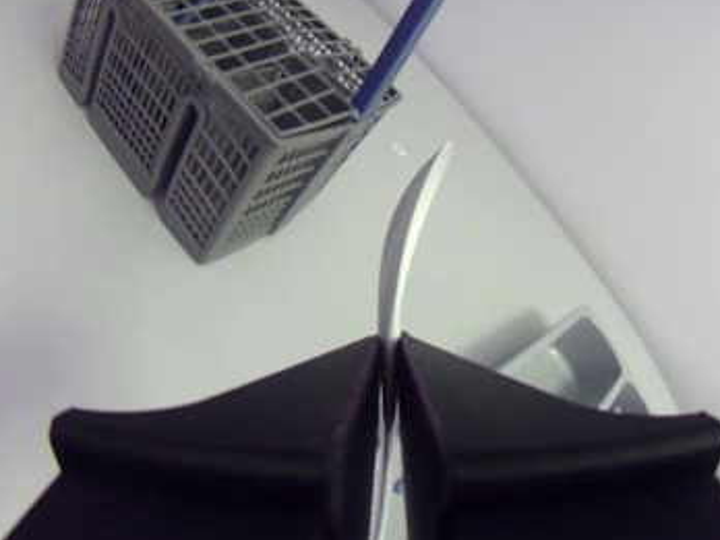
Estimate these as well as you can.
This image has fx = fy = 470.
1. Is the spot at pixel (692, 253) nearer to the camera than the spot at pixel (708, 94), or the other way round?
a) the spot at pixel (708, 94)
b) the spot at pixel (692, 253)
a
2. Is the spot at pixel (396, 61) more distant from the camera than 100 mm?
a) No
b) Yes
b
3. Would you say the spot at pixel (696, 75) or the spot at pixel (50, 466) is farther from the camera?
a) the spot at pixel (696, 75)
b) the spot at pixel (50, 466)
a
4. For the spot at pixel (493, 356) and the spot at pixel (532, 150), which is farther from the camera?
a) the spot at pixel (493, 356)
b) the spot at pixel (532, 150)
b
